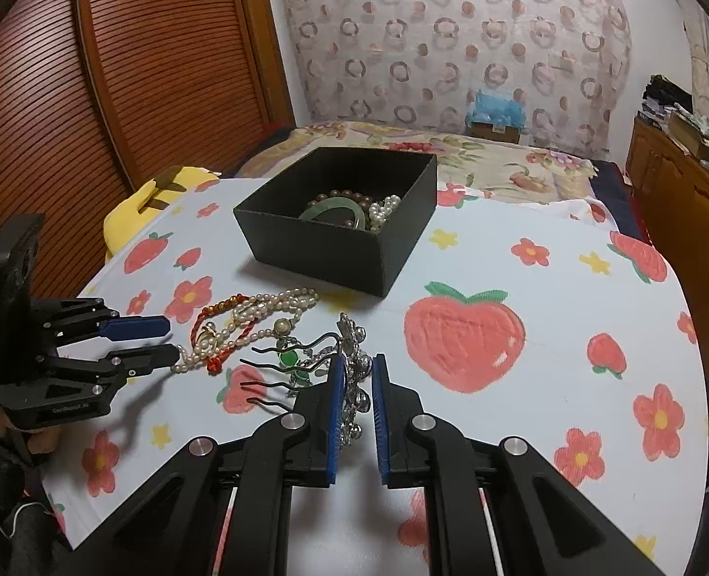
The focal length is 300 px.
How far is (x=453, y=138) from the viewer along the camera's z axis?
1.123m

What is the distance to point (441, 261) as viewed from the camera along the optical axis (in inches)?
8.84

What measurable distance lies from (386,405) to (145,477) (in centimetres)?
17.7

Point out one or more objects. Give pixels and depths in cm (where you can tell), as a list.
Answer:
- jade bangle (333, 209)
- bed (480, 158): 98.4 cm
- silver hair comb (354, 347): 13.3 cm
- slatted wooden door (118, 86)

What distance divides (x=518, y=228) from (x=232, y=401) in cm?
27.0

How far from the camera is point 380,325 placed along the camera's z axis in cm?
19.3

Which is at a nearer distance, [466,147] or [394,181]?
[394,181]

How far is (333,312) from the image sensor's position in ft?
0.676

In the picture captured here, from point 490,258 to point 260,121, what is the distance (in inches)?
52.14

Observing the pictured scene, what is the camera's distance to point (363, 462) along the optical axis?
13.4 centimetres

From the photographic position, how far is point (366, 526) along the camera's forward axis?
0.109 metres

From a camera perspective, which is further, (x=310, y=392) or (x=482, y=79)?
(x=482, y=79)

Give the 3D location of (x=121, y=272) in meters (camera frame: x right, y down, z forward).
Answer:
(-0.307, -0.021, 0.304)

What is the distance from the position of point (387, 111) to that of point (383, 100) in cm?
9.1

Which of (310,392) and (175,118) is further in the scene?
(175,118)

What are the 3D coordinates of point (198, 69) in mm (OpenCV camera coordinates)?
(-584, -814, 770)

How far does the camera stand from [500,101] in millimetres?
1449

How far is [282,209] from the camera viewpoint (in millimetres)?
268
